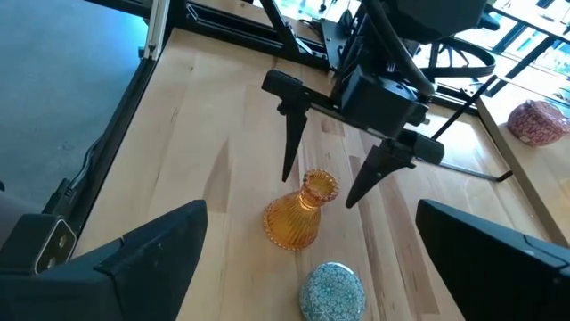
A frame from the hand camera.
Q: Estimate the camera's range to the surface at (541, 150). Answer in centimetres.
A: Somewhere near 38.0 centimetres.
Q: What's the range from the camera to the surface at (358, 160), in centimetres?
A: 47.1 centimetres.
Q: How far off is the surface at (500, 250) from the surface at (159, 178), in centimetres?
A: Roughly 33.5 centimetres.
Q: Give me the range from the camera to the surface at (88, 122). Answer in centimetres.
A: 121.8 centimetres from the camera.
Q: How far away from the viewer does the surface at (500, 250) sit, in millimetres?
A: The camera is 70 millimetres from the surface at (500, 250).
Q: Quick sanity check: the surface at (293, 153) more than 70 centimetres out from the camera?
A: No
